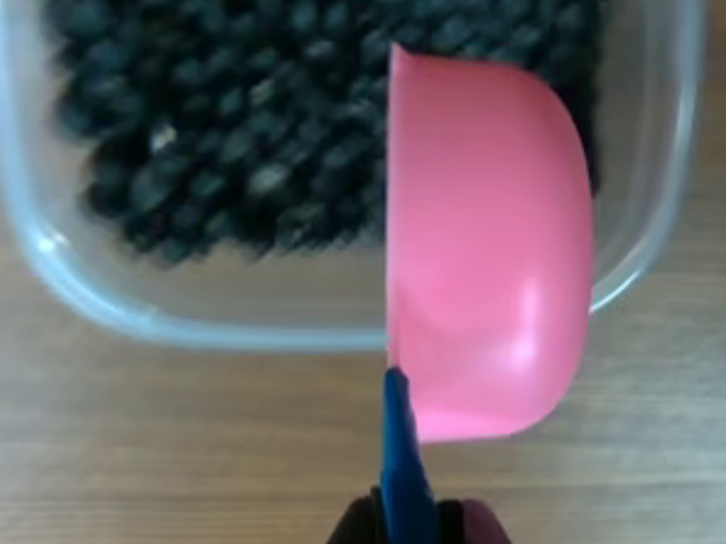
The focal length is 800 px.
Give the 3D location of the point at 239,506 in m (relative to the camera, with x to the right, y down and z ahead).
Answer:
(-0.047, 0.091, 0.316)

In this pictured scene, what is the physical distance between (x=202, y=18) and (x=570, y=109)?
97 millimetres

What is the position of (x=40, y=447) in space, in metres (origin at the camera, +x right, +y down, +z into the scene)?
(-0.118, 0.065, 0.305)

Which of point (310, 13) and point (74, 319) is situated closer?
point (310, 13)

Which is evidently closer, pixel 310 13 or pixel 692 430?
pixel 310 13

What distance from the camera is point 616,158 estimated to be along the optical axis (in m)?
0.204

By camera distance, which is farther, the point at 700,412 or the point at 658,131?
the point at 700,412

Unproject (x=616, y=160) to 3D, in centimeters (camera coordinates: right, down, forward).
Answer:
(6.7, -2.9, 20.4)

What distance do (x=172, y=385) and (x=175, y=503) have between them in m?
0.053

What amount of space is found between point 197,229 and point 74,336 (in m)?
0.095

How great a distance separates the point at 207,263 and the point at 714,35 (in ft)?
0.595

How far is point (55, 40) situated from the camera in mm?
187

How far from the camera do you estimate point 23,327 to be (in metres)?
0.285

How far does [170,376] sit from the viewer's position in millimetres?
292

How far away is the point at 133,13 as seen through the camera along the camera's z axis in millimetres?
194

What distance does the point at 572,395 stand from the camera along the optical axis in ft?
0.967

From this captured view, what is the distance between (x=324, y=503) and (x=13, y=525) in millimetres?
121

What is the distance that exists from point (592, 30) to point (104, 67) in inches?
4.82

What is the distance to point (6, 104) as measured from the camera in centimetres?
18.1

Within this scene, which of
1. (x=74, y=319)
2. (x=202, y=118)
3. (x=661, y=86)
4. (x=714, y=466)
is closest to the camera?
(x=661, y=86)

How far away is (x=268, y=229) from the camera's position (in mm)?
217

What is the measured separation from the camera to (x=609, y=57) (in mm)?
201

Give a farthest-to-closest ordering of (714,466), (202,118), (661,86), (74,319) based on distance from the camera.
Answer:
(714,466), (74,319), (202,118), (661,86)
